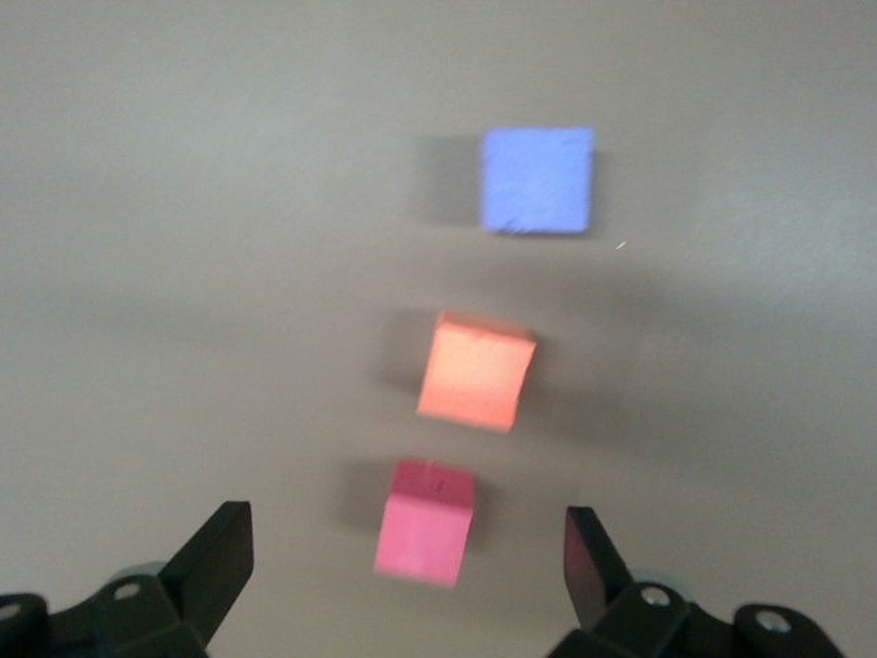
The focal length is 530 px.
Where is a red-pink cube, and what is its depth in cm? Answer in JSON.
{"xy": [426, 521], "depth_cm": 37.0}
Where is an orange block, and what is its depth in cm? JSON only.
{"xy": [476, 373], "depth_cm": 34.5}
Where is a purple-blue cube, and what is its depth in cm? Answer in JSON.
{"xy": [537, 181], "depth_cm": 31.6}
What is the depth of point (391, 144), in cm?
37.1
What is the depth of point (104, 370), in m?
0.417
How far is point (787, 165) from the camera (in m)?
0.363
